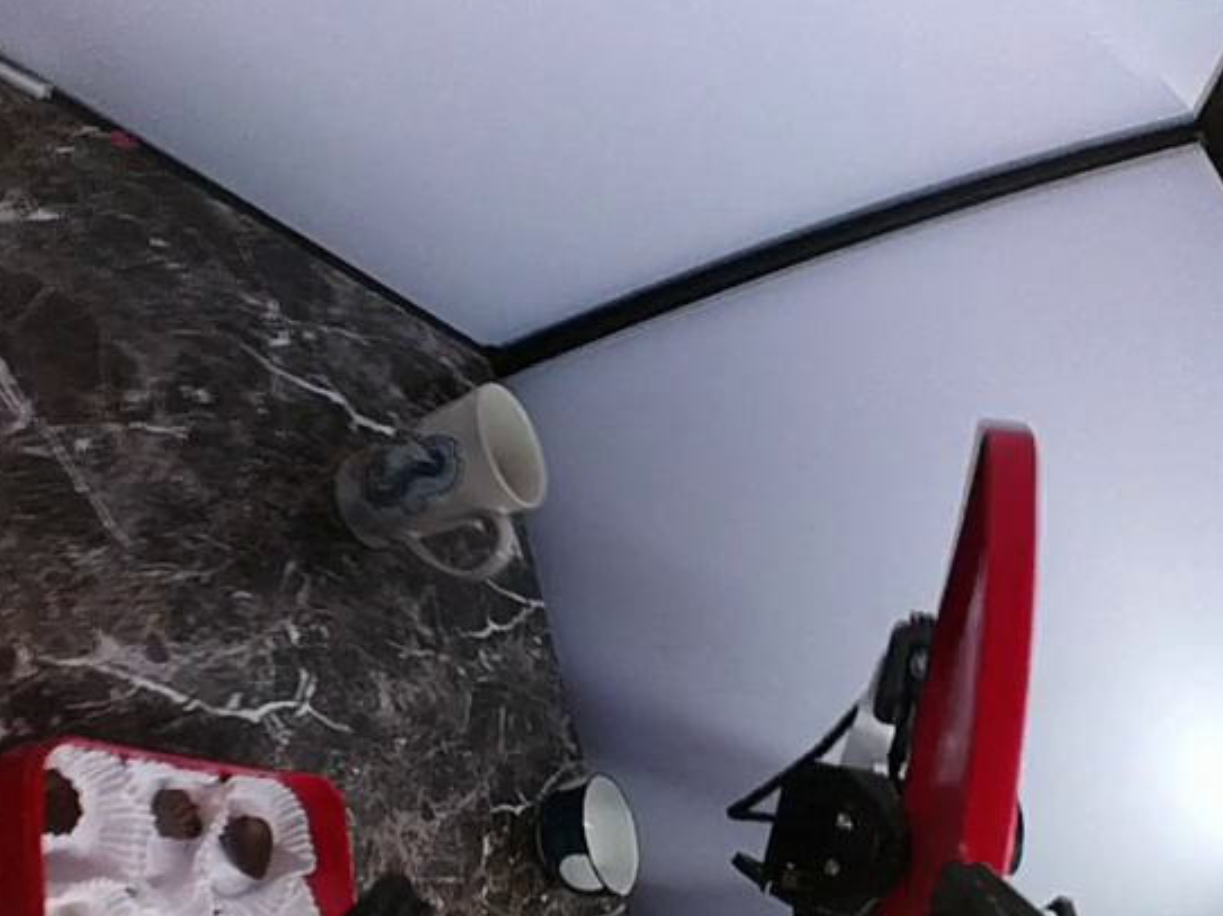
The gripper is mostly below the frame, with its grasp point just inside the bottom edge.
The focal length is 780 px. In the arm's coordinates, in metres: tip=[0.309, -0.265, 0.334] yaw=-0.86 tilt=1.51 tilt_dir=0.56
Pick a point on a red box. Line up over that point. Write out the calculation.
Red box: at (19, 772)
Where the gripper would land: left of the picture
Error right in the picture ≈ 0.001 m
Error up in the picture ≈ 0.075 m
Picture right, in the arm's axes = (cos(yaw), sin(yaw)) = (cos(-0.86), sin(-0.86)) = (0.652, -0.758)
Picture up, in the arm's axes = (-sin(yaw), cos(yaw)) = (0.758, 0.652)
Move = error right × picture right + error up × picture up = 0.001 × (0.652, -0.758) + 0.075 × (0.758, 0.652) = (0.058, 0.048) m
Target = tip + move = (0.309, -0.265) + (0.058, 0.048) = (0.367, -0.217) m
Distance to move = √(0.058² + 0.048²) = 0.075 m
Lined up to begin with (within 0.02 m)? 0.075 ≥ 0.02, so no
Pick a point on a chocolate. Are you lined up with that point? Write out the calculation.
Chocolate: at (249, 833)
Where the gripper would land: left of the picture
Error right in the picture ≈ 0.130 m
Error up in the picture ≈ 0.142 m
Picture right, in the arm's axes = (cos(yaw), sin(yaw)) = (cos(-0.86), sin(-0.86)) = (0.652, -0.758)
Picture up, in the arm's axes = (-sin(yaw), cos(yaw)) = (0.758, 0.652)
Move = error right × picture right + error up × picture up = 0.130 × (0.652, -0.758) + 0.142 × (0.758, 0.652) = (0.192, -0.006) m
Target = tip + move = (0.309, -0.265) + (0.192, -0.006) = (0.501, -0.271) m
Distance to move = √(0.192² + (-0.006)²) = 0.192 m
Lined up (within 0.02 m)? 0.192 ≥ 0.02, so no
